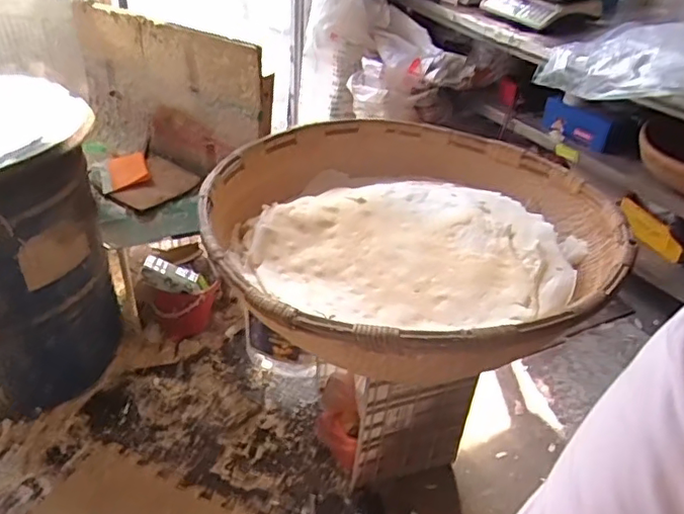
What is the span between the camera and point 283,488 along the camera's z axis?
150.1 cm

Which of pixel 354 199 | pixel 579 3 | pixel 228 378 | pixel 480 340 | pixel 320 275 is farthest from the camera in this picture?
pixel 579 3

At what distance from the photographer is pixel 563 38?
2.154 metres

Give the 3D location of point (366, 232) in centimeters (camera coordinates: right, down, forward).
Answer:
(5.4, -5.4, 130.6)

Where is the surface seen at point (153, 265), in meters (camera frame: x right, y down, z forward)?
(-0.569, 0.026, 1.796)

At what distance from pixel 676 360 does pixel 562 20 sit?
232.6 cm

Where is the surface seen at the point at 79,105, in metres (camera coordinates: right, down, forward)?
(-0.681, -0.393, 1.545)

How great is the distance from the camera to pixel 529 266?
3.894 feet

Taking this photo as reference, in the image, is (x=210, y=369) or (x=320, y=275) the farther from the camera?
(x=210, y=369)

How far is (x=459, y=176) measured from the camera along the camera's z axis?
5.311 ft

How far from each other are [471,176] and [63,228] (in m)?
1.057

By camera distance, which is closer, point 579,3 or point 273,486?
point 273,486

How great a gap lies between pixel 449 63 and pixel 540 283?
1540 millimetres

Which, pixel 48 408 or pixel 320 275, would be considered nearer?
pixel 320 275

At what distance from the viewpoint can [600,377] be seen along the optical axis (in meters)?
1.884

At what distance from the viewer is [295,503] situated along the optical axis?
149.0cm

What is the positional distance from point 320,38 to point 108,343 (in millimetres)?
1523

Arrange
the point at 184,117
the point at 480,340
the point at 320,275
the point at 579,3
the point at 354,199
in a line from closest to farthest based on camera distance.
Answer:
the point at 480,340, the point at 320,275, the point at 354,199, the point at 184,117, the point at 579,3

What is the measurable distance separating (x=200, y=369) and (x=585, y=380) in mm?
1210

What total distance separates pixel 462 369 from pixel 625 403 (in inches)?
32.08

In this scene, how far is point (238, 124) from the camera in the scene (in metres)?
1.510

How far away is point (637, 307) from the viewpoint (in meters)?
2.126

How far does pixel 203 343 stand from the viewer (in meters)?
1.940
